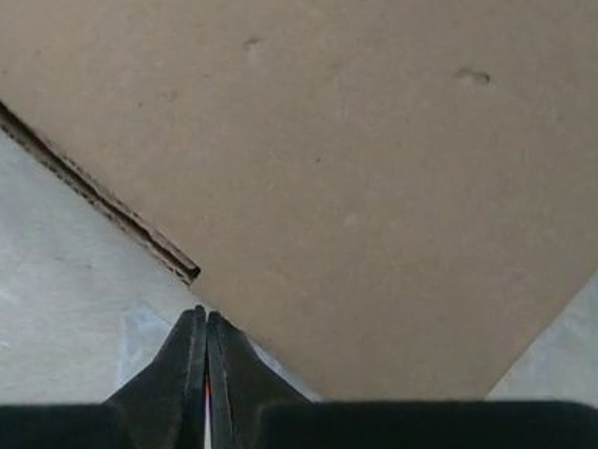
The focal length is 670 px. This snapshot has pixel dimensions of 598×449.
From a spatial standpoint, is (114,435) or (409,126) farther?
(409,126)

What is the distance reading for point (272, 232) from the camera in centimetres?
12.6

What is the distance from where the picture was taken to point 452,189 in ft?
0.429

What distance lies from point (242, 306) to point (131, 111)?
42 millimetres

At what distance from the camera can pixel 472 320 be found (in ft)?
0.440

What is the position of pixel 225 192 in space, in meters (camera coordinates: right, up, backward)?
(-0.014, 0.006, -0.123)

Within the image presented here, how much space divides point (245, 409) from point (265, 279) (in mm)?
43

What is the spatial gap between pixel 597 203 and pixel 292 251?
6.0cm

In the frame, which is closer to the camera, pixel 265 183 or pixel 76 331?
pixel 265 183

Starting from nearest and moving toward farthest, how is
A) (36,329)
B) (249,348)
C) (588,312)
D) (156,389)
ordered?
(156,389), (249,348), (36,329), (588,312)

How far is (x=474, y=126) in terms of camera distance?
13.0 cm

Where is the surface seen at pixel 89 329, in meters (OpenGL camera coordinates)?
(-0.060, -0.030, -0.186)

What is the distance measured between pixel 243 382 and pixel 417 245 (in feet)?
0.163

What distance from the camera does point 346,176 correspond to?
12.7cm

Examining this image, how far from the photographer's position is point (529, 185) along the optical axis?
13.3cm

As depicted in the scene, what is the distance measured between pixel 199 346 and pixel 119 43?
5.6 centimetres

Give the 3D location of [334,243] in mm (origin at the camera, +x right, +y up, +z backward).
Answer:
(6, -3, -128)

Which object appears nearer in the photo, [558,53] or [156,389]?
[156,389]

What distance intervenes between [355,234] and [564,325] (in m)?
0.110

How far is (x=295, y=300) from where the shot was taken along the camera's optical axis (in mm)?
128

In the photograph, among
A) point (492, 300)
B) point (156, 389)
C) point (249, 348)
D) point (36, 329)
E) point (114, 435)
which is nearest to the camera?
point (114, 435)

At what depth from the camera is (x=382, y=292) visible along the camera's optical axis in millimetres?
131

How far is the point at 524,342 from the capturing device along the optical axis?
13.6cm
